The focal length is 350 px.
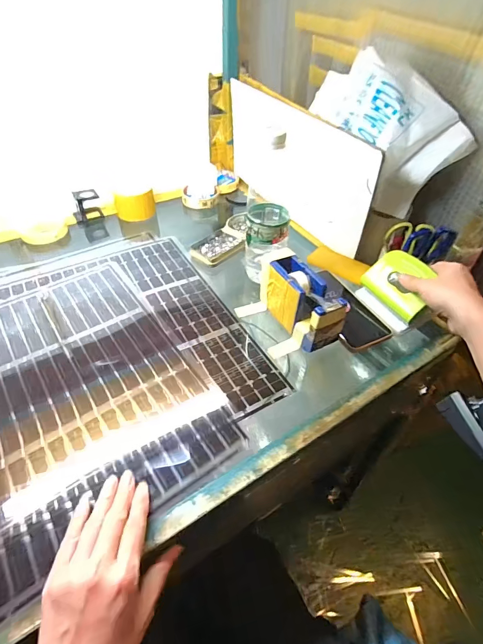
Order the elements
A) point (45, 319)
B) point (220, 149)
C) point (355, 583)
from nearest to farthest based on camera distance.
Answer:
point (45, 319)
point (220, 149)
point (355, 583)

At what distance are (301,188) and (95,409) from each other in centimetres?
53.1

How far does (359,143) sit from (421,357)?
0.326m

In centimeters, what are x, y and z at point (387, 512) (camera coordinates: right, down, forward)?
(45.0, 58.9, 107.3)

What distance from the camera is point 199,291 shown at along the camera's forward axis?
55.7 centimetres

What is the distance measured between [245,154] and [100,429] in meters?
0.670

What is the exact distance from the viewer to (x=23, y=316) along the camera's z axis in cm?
50.5

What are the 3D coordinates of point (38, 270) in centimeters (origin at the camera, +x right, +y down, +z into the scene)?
(-34.6, -8.7, 59.1)

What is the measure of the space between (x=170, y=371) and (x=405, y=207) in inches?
17.78

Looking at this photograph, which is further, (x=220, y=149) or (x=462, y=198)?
(x=220, y=149)

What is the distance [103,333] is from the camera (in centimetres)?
48.5

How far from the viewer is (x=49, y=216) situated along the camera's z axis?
791 mm

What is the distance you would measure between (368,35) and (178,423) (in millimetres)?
726

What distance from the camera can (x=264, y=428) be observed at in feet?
1.843

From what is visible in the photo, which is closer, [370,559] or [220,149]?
[220,149]

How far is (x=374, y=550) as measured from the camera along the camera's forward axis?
1.011m

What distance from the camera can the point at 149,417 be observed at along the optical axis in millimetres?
396

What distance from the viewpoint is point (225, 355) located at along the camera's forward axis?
464mm

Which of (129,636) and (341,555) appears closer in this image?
(129,636)

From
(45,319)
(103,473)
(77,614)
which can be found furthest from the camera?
(45,319)

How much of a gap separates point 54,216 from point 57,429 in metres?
0.585

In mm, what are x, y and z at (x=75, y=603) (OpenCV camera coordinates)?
(-121, 205, 253)

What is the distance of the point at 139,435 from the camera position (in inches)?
15.01
